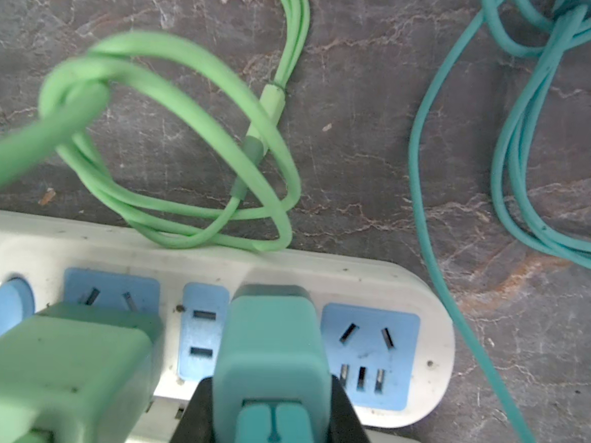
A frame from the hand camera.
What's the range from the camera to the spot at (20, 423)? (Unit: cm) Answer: About 7.6cm.
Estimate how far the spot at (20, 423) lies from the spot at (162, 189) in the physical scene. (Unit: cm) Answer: About 8.6cm.
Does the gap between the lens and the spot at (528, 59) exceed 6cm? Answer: Yes.
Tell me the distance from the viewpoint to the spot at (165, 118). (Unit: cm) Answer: About 13.7cm.
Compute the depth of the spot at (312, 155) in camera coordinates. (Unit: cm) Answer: About 14.2cm.
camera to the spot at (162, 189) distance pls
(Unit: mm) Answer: About 141mm.
